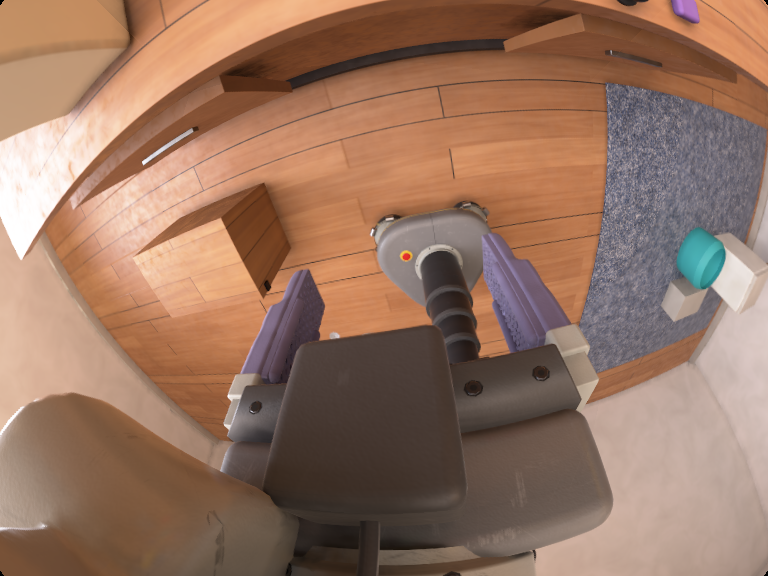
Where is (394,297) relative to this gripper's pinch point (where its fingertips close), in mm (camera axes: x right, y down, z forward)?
(51, 62, 1442)

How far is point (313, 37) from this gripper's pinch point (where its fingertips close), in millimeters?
678

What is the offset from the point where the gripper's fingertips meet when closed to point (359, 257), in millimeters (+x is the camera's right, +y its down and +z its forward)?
(-132, -146, 1290)

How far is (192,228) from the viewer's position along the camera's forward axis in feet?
2.952

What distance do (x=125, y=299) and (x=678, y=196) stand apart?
4.080m

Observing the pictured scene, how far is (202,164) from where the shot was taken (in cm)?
112.4

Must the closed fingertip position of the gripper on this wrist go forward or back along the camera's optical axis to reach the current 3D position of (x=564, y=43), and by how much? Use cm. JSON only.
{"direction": "forward", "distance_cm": 27.5}

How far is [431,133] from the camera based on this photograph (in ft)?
3.527

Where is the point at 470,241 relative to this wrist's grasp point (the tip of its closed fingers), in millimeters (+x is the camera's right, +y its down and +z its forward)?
(335, -176, 936)

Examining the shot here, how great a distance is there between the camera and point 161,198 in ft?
3.971

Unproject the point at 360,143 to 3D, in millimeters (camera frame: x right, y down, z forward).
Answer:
(-99, -610, 1108)

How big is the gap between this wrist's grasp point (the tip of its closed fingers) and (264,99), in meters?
0.839

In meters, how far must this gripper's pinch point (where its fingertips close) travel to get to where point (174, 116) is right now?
0.612

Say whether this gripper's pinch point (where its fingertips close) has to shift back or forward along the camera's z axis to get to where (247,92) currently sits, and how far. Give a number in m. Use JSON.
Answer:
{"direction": "forward", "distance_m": 0.327}

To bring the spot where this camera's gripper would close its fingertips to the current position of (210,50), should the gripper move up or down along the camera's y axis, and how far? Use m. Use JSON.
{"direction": "up", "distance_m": 0.261}

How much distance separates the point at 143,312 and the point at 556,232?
2.927 m

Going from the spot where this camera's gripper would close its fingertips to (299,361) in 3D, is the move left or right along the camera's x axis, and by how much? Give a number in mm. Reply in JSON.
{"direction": "left", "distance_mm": 25}

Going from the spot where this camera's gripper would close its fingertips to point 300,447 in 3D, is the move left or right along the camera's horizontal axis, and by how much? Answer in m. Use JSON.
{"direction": "left", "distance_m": 0.021}

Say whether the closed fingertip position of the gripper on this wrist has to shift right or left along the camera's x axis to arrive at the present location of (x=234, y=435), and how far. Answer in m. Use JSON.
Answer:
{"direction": "left", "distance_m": 0.050}

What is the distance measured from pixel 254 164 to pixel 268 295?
2.526 feet
